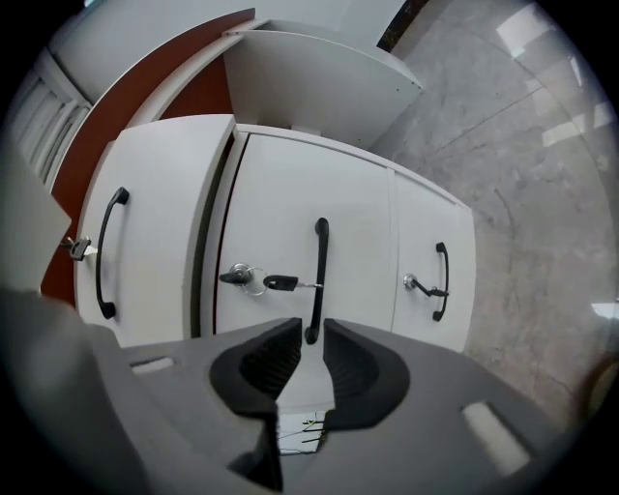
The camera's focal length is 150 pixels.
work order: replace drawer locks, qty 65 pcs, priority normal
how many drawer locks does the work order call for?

65 pcs

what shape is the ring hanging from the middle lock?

it's a thin round loop.

Is the key at 281,283 farther from the camera than the point at 304,204?

No.

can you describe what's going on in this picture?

a gripper with black fingertips is pointed at a white cabinet with three drawers. each drawer has a black handle and a lock with a key in it, and the one on the left looks pulled out a bit. there's a grey, shiny floor off to the right.

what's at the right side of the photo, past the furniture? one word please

floor

Is the distance from the camera to the point at 308,359 greater than the distance to the point at 181,240?

Yes.

